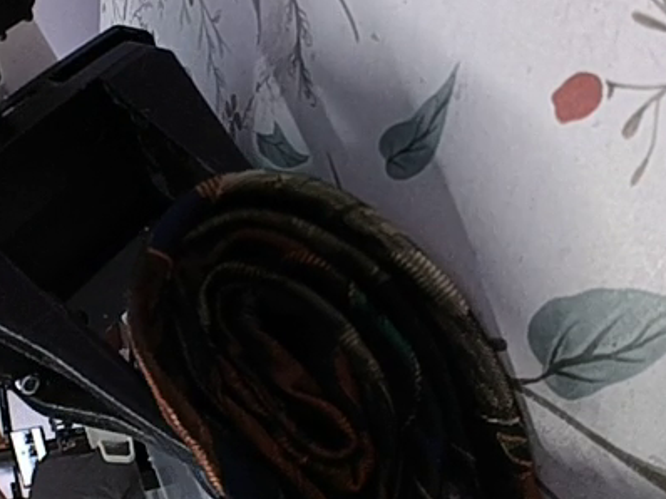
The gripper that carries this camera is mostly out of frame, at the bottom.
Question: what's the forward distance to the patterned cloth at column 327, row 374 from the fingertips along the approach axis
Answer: 0.7 centimeters

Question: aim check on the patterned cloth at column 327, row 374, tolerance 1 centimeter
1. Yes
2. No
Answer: 2

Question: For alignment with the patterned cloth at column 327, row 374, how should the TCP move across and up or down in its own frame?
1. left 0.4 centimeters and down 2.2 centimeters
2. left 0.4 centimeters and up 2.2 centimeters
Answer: 2

